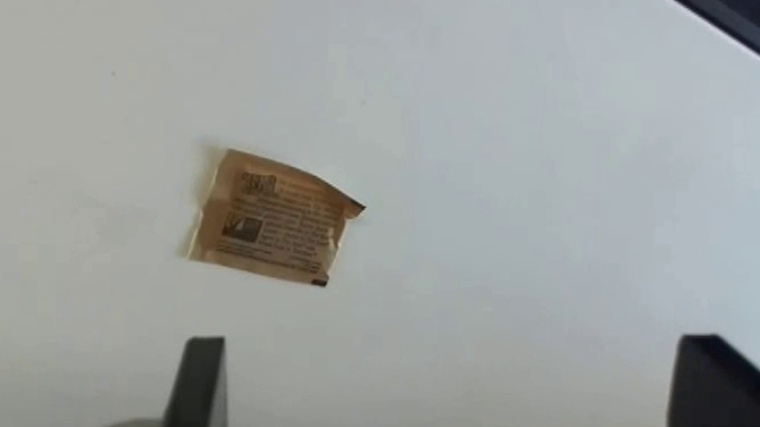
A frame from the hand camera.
- How far does the brown sachet lie from the point of view of this shot (meters)? Roughly is fine. Digits only.
= 0.34
- Could you tell me the width of the brown sachet (meters)? Roughly is fine. Digits only.
= 0.06
